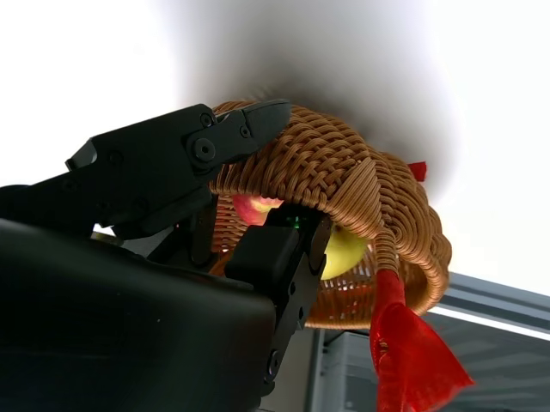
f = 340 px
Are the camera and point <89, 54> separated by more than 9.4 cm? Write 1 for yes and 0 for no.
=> 1
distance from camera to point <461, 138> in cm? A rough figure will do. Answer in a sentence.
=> It's 22 cm away.
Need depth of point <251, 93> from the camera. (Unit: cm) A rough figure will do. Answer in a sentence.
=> It's about 22 cm away.
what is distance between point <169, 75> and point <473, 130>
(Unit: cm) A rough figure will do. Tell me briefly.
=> 19 cm or so.
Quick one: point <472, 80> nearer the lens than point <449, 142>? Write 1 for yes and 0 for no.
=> 1
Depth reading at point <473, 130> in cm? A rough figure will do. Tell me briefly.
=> Roughly 21 cm.
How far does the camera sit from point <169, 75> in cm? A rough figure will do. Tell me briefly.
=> Depth: 21 cm.
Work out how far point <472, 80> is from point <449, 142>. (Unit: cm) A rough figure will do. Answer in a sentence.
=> It comes to 5 cm.
